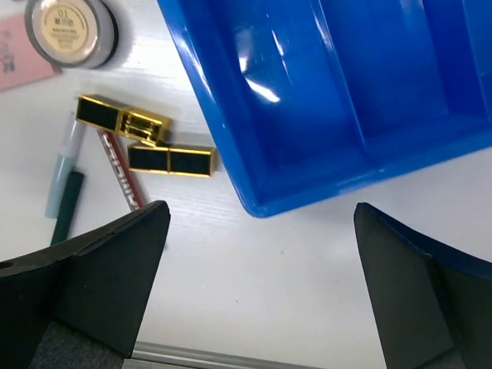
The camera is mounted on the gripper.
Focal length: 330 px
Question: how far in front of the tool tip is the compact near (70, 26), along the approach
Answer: approximately 0.165 meters

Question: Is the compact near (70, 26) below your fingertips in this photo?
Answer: no

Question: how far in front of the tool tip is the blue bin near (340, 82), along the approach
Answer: approximately 0.138 meters

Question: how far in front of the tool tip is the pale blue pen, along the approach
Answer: approximately 0.136 meters

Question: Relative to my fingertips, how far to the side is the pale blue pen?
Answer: left: 0.178 meters

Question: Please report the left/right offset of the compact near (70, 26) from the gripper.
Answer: left: 0.154 meters

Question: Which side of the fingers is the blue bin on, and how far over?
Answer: right: 0.059 meters

